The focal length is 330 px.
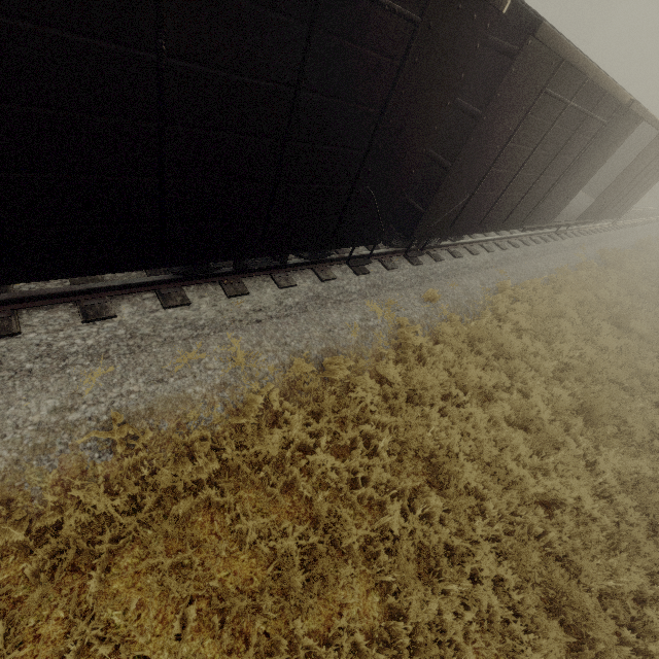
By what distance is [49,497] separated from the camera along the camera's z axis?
3.37m

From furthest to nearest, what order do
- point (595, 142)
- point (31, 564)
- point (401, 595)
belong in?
1. point (595, 142)
2. point (401, 595)
3. point (31, 564)

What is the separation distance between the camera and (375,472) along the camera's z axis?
4883mm

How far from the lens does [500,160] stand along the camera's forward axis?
6.72 metres

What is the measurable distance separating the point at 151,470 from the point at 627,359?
11.9 metres

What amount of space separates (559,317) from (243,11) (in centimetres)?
1106

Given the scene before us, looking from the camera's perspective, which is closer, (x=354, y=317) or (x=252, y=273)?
(x=252, y=273)

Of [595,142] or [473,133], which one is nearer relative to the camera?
[473,133]

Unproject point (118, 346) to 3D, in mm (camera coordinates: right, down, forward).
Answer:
(-2913, 235, 4559)

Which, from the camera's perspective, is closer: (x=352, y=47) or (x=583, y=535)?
(x=352, y=47)

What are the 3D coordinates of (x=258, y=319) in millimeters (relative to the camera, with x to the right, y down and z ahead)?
(-1244, -173, 5812)

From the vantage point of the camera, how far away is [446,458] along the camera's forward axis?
207 inches

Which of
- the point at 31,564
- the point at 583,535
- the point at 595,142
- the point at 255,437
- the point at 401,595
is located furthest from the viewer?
the point at 595,142

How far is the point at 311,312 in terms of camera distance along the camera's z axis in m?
6.45

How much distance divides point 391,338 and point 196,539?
4.86 metres

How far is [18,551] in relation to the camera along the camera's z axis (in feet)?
11.0

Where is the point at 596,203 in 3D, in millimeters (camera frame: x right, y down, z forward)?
(10631, -5018, 13109)

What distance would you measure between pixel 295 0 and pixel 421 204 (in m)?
4.37

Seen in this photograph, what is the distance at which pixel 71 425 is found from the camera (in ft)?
12.5

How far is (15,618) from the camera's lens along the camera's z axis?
2951 millimetres

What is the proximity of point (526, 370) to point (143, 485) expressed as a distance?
822cm
